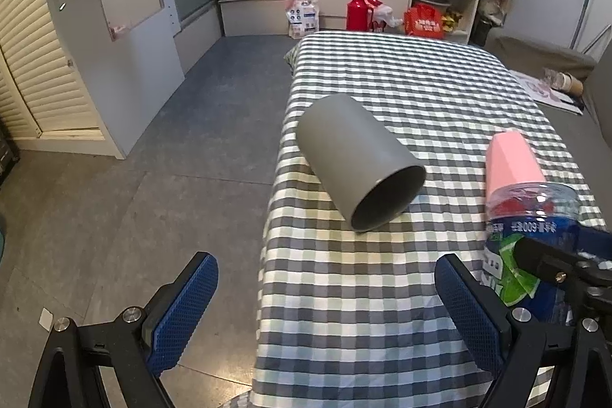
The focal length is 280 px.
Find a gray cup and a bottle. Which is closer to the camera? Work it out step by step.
Gray cup: pixel (370, 175), depth ≈ 18.2 cm
Bottle: pixel (543, 212), depth ≈ 12.5 cm
Comparison: 12.5 < 18.2
Answer: bottle
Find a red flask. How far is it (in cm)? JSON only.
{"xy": [359, 11], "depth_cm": 133.1}
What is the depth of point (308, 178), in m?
0.26
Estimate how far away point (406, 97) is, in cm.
35.2
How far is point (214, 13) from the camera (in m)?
1.56
